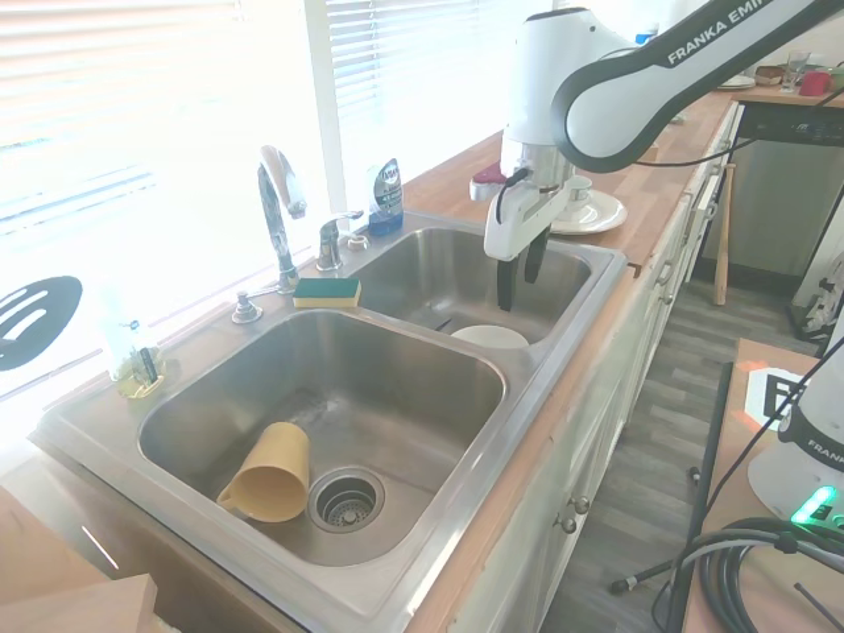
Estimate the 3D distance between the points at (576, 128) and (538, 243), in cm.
26.8
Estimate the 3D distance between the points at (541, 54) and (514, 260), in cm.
23.1
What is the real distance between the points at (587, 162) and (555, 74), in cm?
11.7
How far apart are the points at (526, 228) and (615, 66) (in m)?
0.216
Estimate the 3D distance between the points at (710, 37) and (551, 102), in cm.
17.0
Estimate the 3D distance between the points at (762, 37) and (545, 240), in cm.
35.9
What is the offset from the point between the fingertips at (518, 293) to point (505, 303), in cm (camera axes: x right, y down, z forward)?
-2.5, 1.6, -3.8
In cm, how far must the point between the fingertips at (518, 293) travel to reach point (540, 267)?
5.1
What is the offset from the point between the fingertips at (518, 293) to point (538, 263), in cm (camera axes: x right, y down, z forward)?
3.0, -4.4, 0.5
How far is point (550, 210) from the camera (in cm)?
68.8
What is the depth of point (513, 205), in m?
0.582
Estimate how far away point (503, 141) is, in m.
0.619
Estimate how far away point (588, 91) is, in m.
0.460
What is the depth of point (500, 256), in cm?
61.2
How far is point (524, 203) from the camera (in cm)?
59.6
